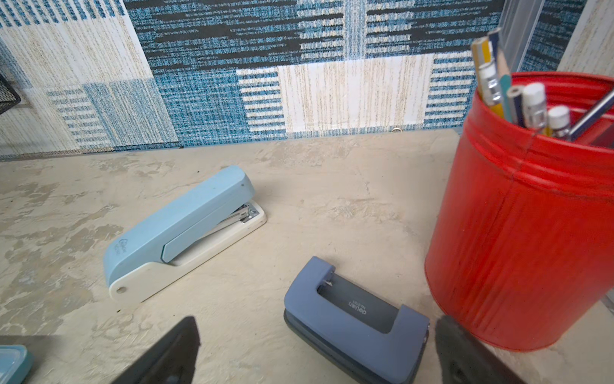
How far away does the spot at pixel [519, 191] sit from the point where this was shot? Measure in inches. 4.9 inches
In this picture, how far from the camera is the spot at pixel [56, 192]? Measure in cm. 39.7 centimeters
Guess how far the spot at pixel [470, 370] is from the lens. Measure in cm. 7.4 centimeters
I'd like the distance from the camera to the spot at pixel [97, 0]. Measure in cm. 38.3 centimeters
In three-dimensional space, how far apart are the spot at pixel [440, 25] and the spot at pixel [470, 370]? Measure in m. 0.442 meters
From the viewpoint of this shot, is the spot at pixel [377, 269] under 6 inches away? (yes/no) no
